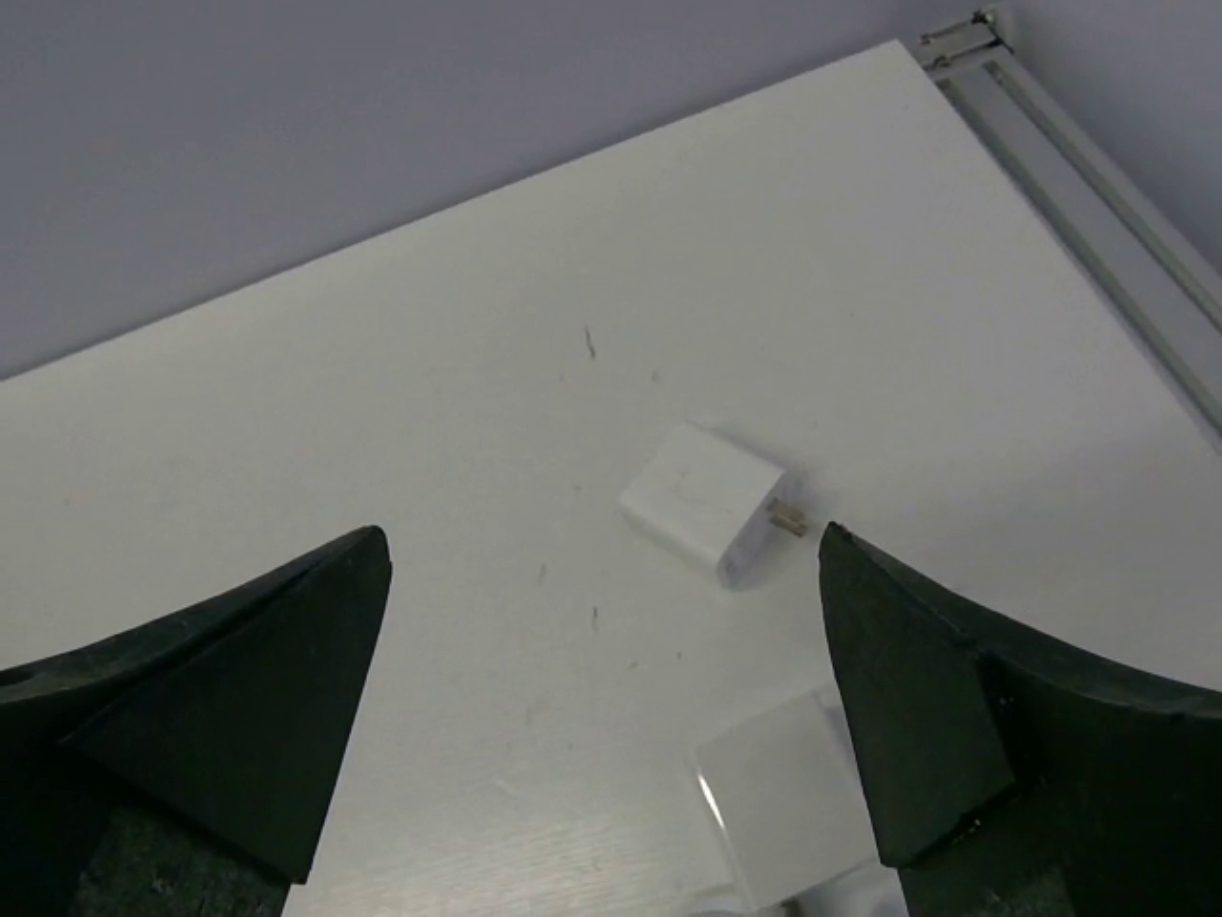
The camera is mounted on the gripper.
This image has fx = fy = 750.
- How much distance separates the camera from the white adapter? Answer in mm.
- The camera is 319 millimetres from the white adapter.
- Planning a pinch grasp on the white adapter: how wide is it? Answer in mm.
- Looks like 61 millimetres.
